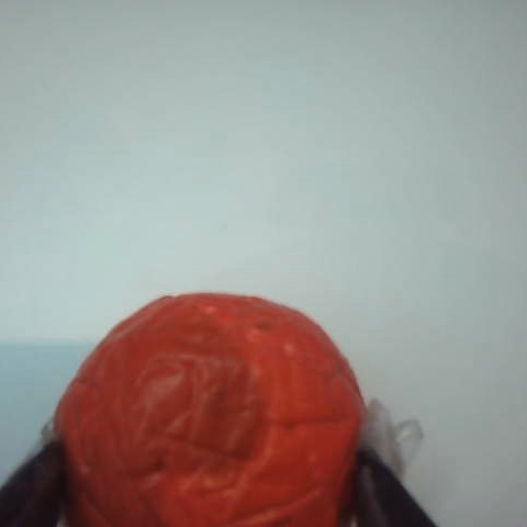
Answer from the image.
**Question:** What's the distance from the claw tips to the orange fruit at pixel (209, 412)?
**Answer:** 2.0cm

